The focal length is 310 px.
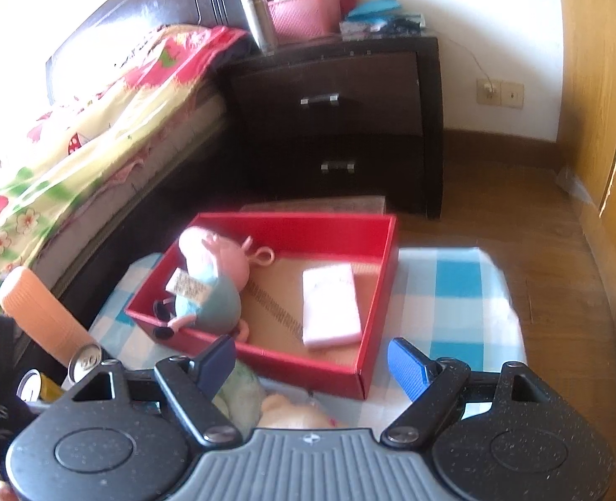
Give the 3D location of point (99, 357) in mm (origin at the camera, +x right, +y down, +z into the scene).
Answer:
(-208, 103, 246)

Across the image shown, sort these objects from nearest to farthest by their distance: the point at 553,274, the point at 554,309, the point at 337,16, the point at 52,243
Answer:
the point at 52,243 < the point at 554,309 < the point at 553,274 < the point at 337,16

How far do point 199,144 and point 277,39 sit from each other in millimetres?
349

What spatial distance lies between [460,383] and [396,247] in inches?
10.85

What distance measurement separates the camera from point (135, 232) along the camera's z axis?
1.798ft

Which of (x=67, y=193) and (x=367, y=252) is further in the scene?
(x=67, y=193)

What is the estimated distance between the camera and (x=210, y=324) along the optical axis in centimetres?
30.5

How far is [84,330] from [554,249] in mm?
985

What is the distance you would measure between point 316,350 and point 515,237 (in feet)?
2.209

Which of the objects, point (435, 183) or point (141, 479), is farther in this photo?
point (435, 183)

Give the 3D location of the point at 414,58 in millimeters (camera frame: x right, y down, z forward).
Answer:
(212, -392, 517)

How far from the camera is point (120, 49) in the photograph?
94.9 centimetres

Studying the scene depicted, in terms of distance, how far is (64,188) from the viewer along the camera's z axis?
1.365 ft

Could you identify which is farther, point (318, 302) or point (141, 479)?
point (318, 302)

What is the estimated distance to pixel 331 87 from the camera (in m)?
0.629

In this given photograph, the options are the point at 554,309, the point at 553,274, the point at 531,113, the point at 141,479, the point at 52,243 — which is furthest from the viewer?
the point at 531,113

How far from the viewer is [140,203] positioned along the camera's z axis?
1.831ft

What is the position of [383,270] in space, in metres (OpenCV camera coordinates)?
(0.069, 0.018, 0.280)

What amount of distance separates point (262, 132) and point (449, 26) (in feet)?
2.249

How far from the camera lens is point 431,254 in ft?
1.200

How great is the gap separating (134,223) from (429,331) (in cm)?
54.7

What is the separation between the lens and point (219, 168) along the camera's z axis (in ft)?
2.537

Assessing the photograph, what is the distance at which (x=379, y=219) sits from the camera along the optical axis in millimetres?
337
